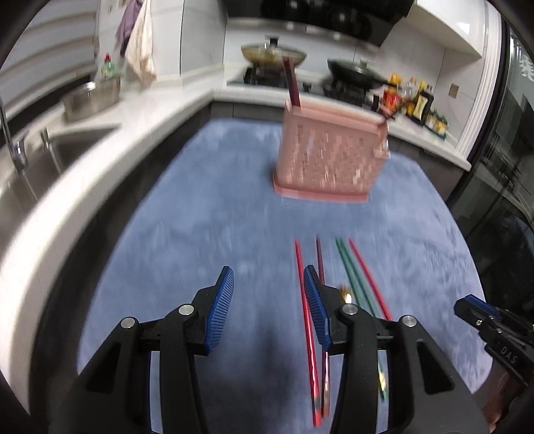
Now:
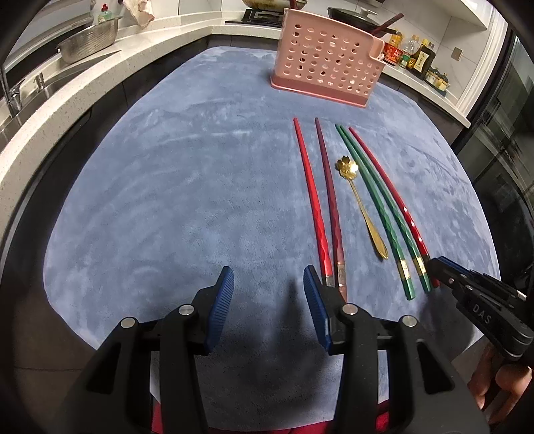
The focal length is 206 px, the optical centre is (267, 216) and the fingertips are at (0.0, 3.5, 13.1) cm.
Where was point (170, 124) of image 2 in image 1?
[178, 250]
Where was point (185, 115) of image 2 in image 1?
[191, 238]
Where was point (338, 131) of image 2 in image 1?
[337, 248]
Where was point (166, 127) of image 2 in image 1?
[175, 253]
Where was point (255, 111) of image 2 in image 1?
[258, 233]
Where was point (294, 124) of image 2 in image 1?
[295, 249]
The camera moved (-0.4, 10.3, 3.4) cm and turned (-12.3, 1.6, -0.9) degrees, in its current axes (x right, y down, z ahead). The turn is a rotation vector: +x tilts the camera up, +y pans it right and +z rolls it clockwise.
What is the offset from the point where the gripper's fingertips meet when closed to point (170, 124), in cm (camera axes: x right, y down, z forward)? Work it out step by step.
In image 1: (178, 250)
Lens distortion: too large to triangulate
Depth ≈ 21.6 cm
Right of the camera ≈ -12.1 cm
Down from the camera ≈ -11.5 cm
Offset = (right, down, depth) - fingertips = (-12.1, -11.5, 21.6) - (0.0, 3.5, 13.1) = (-12.1, -15.0, 8.5) cm
Would closing now pinch that exact spot? no
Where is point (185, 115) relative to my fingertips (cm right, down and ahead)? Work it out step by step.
In image 1: (191, 238)
Lens distortion: too large to triangulate
Depth ≈ 22.8 cm
Right of the camera ≈ -10.7 cm
Down from the camera ≈ -13.2 cm
Offset = (right, down, depth) - fingertips = (-10.7, -13.2, 22.8) - (0.0, 3.5, 13.1) = (-10.7, -16.7, 9.7) cm
Would closing now pinch that exact spot? no
